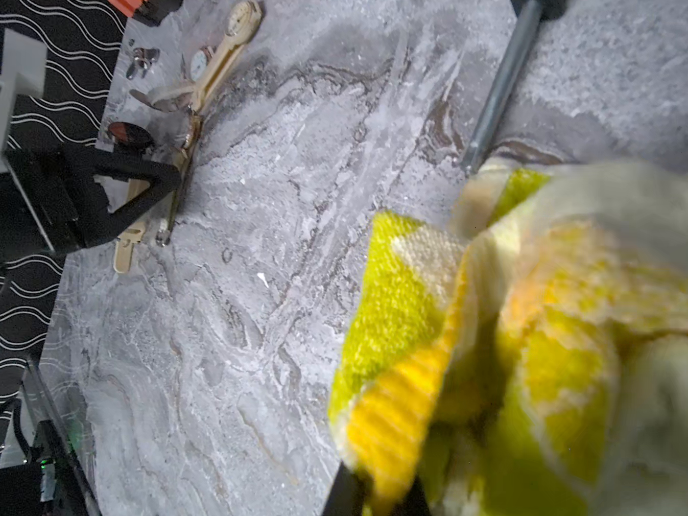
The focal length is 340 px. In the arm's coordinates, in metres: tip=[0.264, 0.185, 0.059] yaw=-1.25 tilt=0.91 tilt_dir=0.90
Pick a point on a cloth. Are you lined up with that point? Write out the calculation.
Cloth: pixel (560, 413)
Going straight down, the gripper lands at: (454, 434)
Error right in the picture ≈ 0.046 m
Error up in the picture ≈ 0.015 m
Picture right, in the arm's axes = (cos(yaw), sin(yaw)) = (cos(-1.25), sin(-1.25)) = (0.315, -0.949)
Picture up, in the arm's axes = (-sin(yaw), cos(yaw)) = (0.949, 0.315)
Move = error right × picture right + error up × picture up = 0.046 × (0.315, -0.949) + 0.015 × (0.949, 0.315) = (0.029, -0.039) m
Goal = tip + move = (0.264, 0.185) + (0.029, -0.039) = (0.293, 0.146) m
Distance to move = √(0.029² + (-0.039)²) = 0.049 m
Lined up (within 0.02 m)? 0.049 ≥ 0.02, so no
